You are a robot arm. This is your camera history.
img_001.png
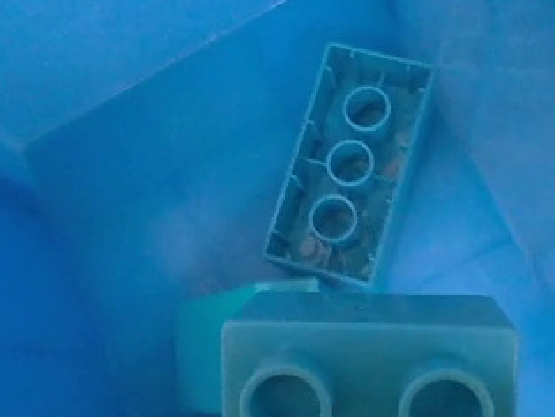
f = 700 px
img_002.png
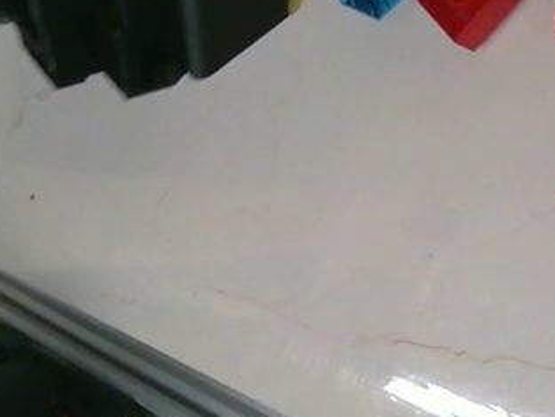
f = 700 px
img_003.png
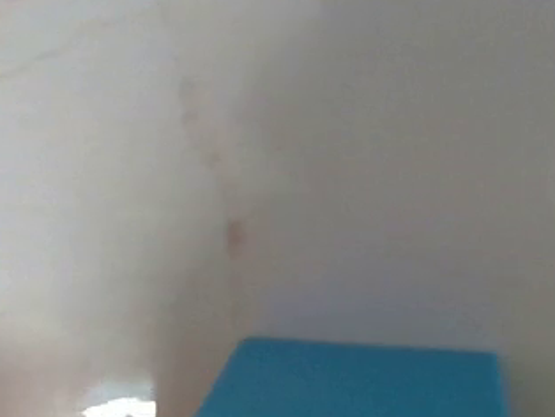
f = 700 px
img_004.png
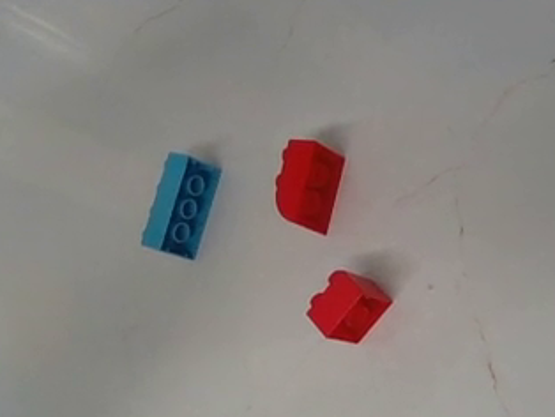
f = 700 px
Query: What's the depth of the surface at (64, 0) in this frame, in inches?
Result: 25.8 in
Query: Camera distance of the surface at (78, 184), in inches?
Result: 22.6 in
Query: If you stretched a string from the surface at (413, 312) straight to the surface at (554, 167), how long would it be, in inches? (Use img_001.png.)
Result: 3.1 in
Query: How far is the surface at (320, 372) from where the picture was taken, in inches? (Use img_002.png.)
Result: 14.4 in
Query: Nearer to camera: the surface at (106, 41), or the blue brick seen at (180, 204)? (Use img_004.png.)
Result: The blue brick seen at (180, 204)
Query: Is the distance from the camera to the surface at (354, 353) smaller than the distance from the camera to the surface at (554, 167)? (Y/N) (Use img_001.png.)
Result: Y
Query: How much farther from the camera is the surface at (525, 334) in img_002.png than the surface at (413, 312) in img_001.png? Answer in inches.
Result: 8.4 in
